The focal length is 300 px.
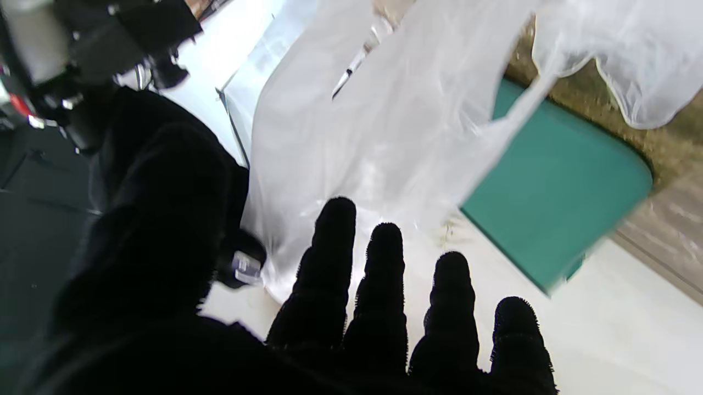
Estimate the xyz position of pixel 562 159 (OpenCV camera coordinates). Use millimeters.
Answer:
(193, -40, 280)

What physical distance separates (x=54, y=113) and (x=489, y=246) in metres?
0.684

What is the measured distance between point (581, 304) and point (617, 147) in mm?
386

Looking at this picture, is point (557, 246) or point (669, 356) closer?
point (557, 246)

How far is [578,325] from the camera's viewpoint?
1.691 feet

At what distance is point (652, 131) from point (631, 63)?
0.276ft

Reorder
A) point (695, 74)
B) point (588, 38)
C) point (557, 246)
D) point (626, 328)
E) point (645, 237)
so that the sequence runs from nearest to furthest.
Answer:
point (695, 74), point (588, 38), point (557, 246), point (645, 237), point (626, 328)

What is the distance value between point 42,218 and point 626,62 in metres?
3.441

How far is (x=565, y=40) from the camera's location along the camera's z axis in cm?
19.9

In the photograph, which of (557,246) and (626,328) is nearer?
(557,246)

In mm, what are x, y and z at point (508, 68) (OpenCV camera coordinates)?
(164, -144, 322)

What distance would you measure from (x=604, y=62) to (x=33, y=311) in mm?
2926

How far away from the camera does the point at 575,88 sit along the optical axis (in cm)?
26.0

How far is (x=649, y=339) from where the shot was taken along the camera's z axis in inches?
17.96

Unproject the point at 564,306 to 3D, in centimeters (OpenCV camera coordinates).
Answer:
(37.5, 18.8, 53.6)

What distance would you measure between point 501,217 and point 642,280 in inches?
15.79

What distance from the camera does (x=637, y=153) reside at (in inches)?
10.17

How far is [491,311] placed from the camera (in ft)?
1.983

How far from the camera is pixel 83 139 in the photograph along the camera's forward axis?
0.522 feet

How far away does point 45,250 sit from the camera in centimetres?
220.3

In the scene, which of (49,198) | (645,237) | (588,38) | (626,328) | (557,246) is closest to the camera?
(588,38)

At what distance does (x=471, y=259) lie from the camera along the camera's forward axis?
66.5 cm

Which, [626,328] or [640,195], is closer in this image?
[640,195]
